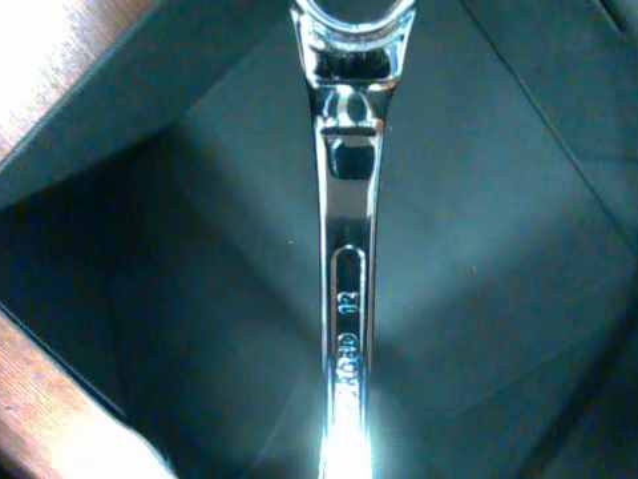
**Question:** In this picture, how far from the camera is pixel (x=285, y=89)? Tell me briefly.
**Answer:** Roughly 18.4 cm.

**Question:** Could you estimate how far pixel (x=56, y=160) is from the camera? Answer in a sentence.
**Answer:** I'd say 14.2 cm.

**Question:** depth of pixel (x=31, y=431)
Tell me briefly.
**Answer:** Looks like 25.3 cm.

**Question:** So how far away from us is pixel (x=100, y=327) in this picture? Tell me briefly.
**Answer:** Around 16.0 cm.

